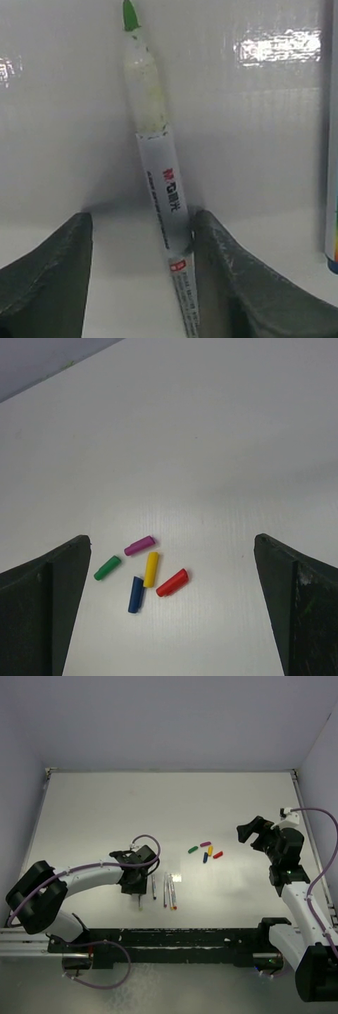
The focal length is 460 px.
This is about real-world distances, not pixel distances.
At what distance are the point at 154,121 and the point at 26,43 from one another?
0.129 feet

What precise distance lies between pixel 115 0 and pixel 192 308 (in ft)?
0.373

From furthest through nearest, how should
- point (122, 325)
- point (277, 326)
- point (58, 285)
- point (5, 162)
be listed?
point (122, 325)
point (5, 162)
point (58, 285)
point (277, 326)

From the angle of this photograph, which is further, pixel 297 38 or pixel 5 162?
pixel 5 162

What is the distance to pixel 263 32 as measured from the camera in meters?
0.113

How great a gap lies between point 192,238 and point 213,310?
0.053m

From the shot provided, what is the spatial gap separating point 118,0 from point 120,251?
8.5cm

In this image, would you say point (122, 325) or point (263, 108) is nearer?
point (263, 108)

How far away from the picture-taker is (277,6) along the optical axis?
109 mm

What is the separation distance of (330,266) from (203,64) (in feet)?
0.276

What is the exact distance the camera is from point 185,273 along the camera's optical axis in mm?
160

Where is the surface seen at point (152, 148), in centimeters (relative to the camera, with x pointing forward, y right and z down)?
(13.2, -0.5, -0.6)

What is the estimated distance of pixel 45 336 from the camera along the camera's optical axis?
0.084 meters

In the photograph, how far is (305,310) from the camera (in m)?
0.078

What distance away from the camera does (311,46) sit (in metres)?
0.116

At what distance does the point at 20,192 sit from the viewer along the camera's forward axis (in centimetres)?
14.2

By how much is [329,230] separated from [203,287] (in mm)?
53

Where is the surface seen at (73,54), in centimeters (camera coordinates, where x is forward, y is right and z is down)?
(11.6, -2.5, -3.0)

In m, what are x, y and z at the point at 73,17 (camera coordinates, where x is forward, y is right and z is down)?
(0.110, -0.024, -0.037)

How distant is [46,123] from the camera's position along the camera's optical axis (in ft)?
0.420

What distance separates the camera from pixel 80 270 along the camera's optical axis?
120 mm

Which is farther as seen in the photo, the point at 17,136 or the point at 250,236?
the point at 250,236

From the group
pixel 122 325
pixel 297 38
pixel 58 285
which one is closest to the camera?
pixel 58 285
